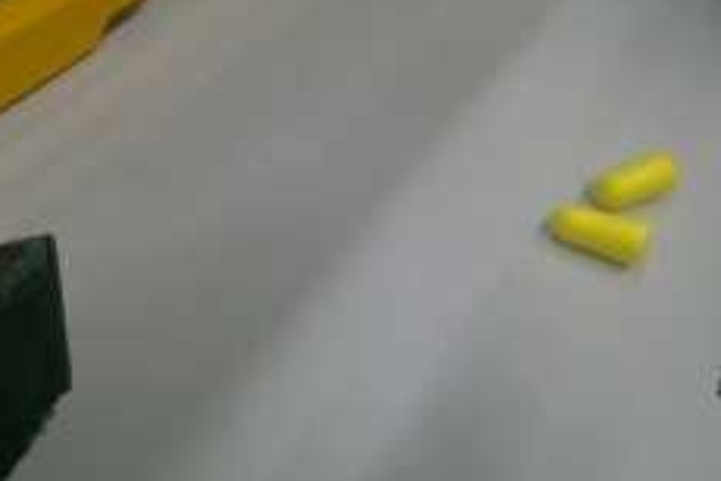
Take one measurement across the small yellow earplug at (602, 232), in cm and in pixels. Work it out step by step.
True size ≈ 2.5 cm
Edges: (553, 216), (645, 246)
Apparent size = √((645 − 553)² + (246 − 216)²) = 97 px
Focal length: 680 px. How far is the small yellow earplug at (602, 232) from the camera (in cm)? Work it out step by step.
Distance = focal length × true size ÷ apparent size = 680 × 2.5 ÷ 97 = 17.5 cm
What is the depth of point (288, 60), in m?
0.236
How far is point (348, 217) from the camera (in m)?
0.195
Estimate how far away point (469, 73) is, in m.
0.240
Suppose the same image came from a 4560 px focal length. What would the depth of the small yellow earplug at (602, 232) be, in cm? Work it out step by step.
Distance = focal length × true size ÷ apparent size = 4560 × 2.5 ÷ 97 = 117.5 cm
